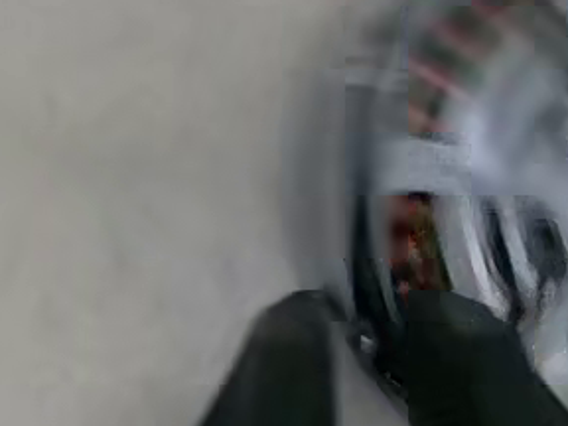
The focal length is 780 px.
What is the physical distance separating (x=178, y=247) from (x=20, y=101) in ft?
0.104

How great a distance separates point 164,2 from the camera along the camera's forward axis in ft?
0.388

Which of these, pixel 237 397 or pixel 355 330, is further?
pixel 355 330

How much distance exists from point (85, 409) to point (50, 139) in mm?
41

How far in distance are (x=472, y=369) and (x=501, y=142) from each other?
0.046 metres

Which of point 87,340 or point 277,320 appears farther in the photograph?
point 87,340

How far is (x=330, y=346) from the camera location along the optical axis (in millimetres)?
81

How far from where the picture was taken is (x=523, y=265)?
110mm

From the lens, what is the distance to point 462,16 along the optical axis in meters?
0.108

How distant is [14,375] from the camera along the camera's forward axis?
0.115 metres

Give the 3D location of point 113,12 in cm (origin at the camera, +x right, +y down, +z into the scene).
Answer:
(-2.5, -3.0, 11.6)

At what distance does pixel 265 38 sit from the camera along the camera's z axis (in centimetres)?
12.2

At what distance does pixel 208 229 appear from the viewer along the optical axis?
12.1 centimetres

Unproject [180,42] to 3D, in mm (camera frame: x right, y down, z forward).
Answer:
(-16, -26, 119)

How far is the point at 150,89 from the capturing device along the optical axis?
0.118m

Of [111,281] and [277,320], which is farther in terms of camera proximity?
[111,281]

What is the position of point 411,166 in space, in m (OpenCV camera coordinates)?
(0.017, -0.006, 0.106)

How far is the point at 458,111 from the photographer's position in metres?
0.107

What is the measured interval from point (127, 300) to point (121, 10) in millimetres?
44

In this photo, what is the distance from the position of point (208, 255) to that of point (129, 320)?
16 millimetres

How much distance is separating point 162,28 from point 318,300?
0.170 ft
